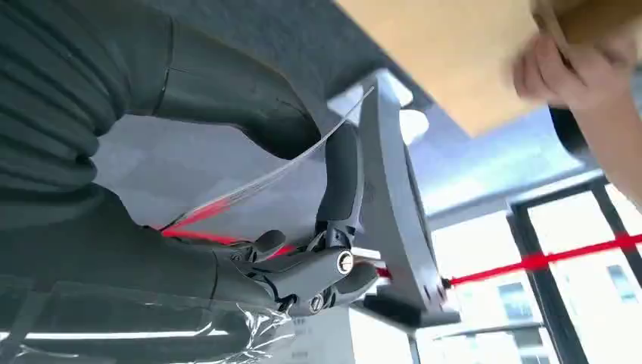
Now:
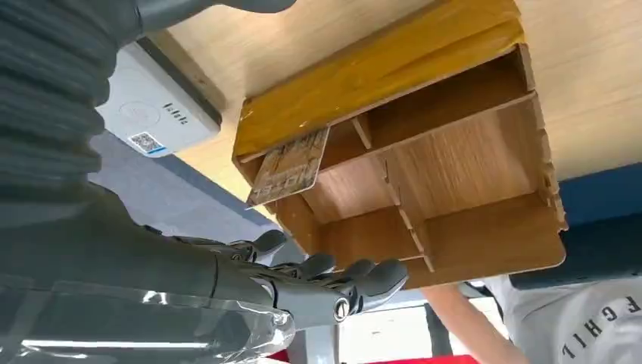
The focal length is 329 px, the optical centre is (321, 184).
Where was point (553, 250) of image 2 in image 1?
out of view
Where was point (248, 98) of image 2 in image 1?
out of view
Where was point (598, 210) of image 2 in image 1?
out of view
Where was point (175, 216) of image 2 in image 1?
[239, 169]
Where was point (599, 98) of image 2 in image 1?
out of view
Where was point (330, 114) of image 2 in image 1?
out of view
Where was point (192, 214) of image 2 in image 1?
[255, 164]
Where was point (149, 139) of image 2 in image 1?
out of view
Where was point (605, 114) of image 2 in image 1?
out of view
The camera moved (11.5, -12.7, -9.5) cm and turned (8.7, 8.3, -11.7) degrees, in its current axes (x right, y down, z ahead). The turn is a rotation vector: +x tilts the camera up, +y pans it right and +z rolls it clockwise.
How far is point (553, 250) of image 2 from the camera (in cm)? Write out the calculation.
Same point in image 1: out of view, so can't triangulate
Depth by eye ≈ 23.5 cm
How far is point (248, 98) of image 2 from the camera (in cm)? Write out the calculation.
Same point in image 1: out of view, so can't triangulate
Depth by eye ≈ 28.3 cm
